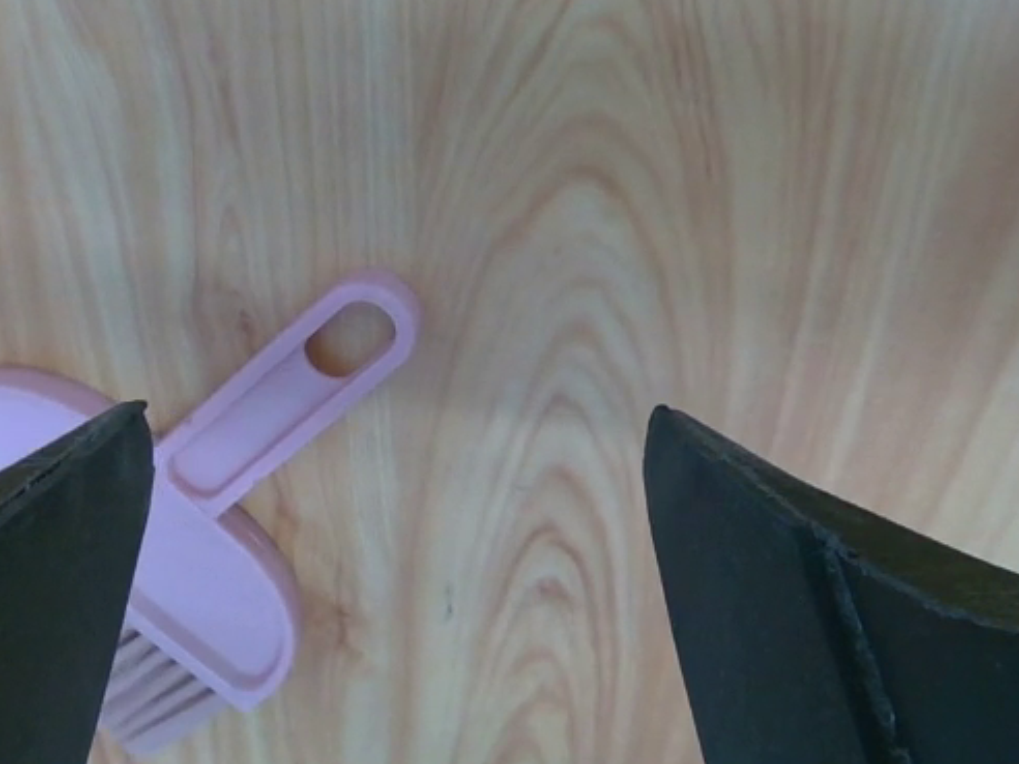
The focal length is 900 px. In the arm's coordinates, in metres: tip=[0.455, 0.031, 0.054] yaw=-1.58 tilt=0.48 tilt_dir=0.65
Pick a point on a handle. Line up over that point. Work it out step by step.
Handle: at (284, 398)
Going straight down, the gripper lands at: (458, 318)
Offset right in the picture ≈ -0.038 m
Offset up in the picture ≈ -0.024 m
Picture right, in the arm's axes = (cos(yaw), sin(yaw)) = (cos(-1.58), sin(-1.58)) = (-0.009, -1.000)
Picture up, in the arm's axes = (-sin(yaw), cos(yaw)) = (1.000, -0.009)
Move = offset right × picture right + offset up × picture up = -0.038 × (-0.009, -1.000) + (-0.024) × (1.000, -0.009) = (-0.024, 0.038) m
Target = tip + move = (0.455, 0.031) + (-0.024, 0.038) = (0.431, 0.069) m
Length of the move = √((-0.024)² + 0.038²) = 0.045 m
Lined up already (within 0.02 m)? 0.045 ≥ 0.02, so no
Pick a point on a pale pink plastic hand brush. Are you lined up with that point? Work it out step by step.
Pale pink plastic hand brush: at (212, 624)
Going straight down, the gripper lands at: (458, 318)
Offset right in the picture ≈ -0.062 m
Offset up in the picture ≈ -0.102 m
Picture right, in the arm's axes = (cos(yaw), sin(yaw)) = (cos(-1.58), sin(-1.58)) = (-0.009, -1.000)
Picture up, in the arm's axes = (-sin(yaw), cos(yaw)) = (1.000, -0.009)
Move = offset right × picture right + offset up × picture up = -0.062 × (-0.009, -1.000) + (-0.102) × (1.000, -0.009) = (-0.101, 0.063) m
Target = tip + move = (0.455, 0.031) + (-0.101, 0.063) = (0.354, 0.094) m
Length of the move = √((-0.101)² + 0.063²) = 0.119 m
Lined up (within 0.02 m)? 0.119 ≥ 0.02, so no
